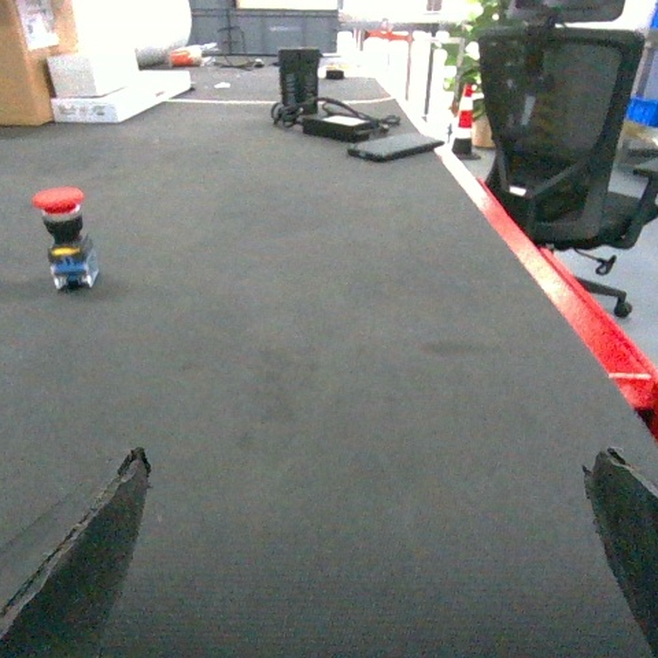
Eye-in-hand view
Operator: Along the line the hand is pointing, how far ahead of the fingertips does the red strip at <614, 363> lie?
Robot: 26.5 centimeters
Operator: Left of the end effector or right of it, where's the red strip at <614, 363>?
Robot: right
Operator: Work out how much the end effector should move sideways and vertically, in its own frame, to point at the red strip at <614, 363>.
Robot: 20.5 centimeters to the right; 14.5 centimeters down
